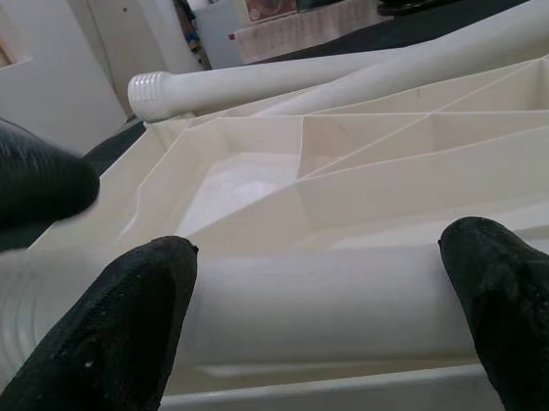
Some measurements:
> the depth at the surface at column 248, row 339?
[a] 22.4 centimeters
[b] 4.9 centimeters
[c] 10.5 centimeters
[c] 10.5 centimeters
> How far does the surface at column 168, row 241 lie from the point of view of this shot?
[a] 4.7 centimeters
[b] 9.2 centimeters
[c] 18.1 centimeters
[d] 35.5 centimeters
[b] 9.2 centimeters
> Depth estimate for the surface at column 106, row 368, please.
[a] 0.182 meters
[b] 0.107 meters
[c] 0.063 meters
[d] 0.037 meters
[c] 0.063 meters
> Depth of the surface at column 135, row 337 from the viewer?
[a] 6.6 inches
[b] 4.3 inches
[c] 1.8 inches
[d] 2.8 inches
[d] 2.8 inches
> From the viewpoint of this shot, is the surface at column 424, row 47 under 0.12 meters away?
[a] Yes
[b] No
[b] No
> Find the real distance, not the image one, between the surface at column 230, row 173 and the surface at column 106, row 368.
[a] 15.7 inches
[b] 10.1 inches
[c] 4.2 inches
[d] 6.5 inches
[b] 10.1 inches
